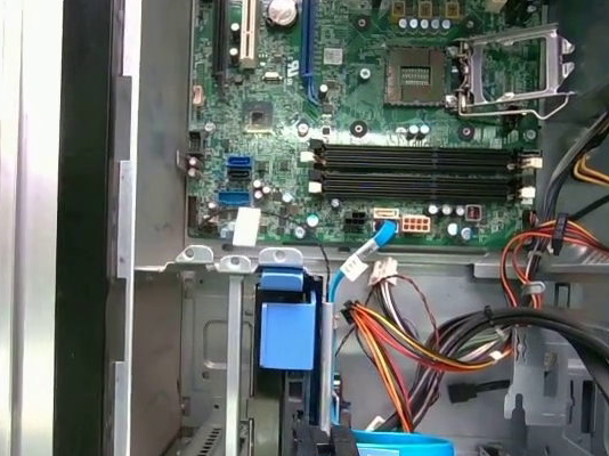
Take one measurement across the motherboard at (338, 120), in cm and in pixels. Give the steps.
Real size ~ 24.6 cm
Opposite edges: (189, 120), (537, 120)
Size in the image = 537 - 189 = 348 px
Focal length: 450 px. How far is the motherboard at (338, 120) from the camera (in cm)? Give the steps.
Depth = focal length * real size / size in the image = 450 * 24.6 / 348 = 31.8 cm
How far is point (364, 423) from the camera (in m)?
0.34
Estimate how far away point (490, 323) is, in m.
0.28
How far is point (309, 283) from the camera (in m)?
0.19
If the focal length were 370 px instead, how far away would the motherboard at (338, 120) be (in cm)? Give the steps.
Depth = focal length * real size / size in the image = 370 * 24.6 / 348 = 26.2 cm
